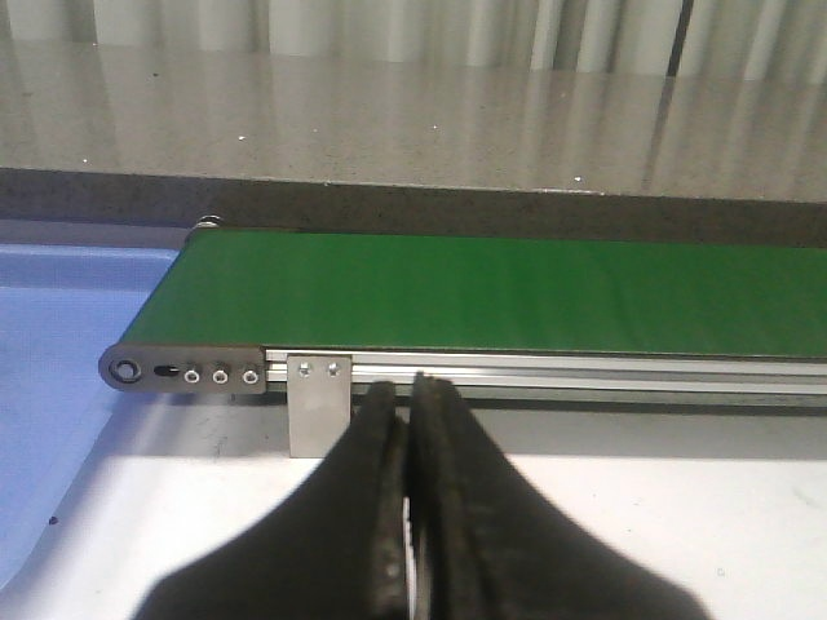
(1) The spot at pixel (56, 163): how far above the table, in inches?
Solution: roughly 3.8 inches
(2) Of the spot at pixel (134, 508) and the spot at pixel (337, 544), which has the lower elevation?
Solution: the spot at pixel (134, 508)
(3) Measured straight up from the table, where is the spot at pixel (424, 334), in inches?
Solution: roughly 2.8 inches
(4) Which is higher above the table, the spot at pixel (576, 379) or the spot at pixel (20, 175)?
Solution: the spot at pixel (20, 175)
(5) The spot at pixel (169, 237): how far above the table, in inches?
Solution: roughly 1.7 inches
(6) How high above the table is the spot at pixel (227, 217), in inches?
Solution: roughly 2.4 inches
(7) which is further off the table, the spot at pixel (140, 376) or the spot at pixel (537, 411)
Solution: the spot at pixel (140, 376)
